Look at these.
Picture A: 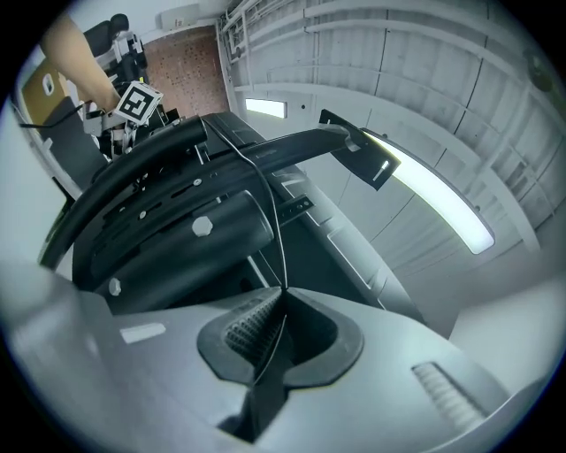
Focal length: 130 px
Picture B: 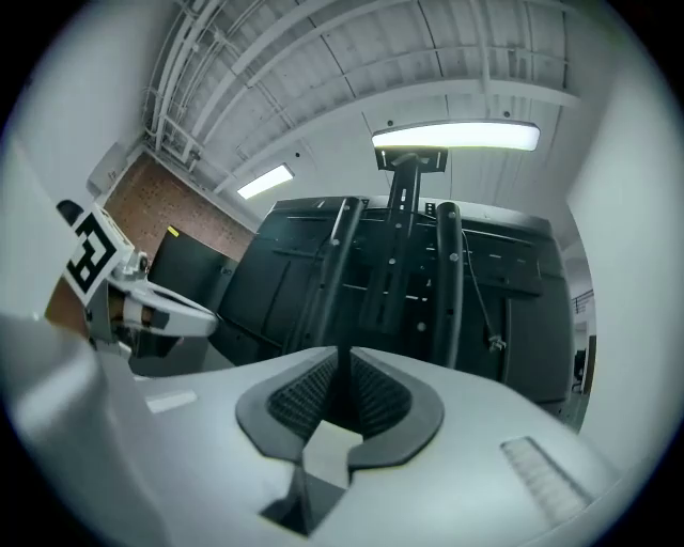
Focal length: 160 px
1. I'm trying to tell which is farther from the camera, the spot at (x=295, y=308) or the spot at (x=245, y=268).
the spot at (x=245, y=268)
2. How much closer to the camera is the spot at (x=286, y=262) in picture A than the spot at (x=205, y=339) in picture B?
0.278 m
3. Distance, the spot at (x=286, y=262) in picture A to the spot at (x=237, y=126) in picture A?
0.515 m
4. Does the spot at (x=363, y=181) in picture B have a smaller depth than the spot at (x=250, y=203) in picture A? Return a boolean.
false
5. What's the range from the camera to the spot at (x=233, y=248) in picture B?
3.028 m
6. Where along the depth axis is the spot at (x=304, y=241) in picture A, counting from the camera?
0.235 m
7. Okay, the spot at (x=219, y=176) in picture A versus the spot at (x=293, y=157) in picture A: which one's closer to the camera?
the spot at (x=219, y=176) in picture A
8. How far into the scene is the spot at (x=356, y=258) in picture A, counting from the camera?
0.240 m
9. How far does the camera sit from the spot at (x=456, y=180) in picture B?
1.358 m
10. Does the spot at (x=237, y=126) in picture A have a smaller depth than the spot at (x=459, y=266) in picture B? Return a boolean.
false
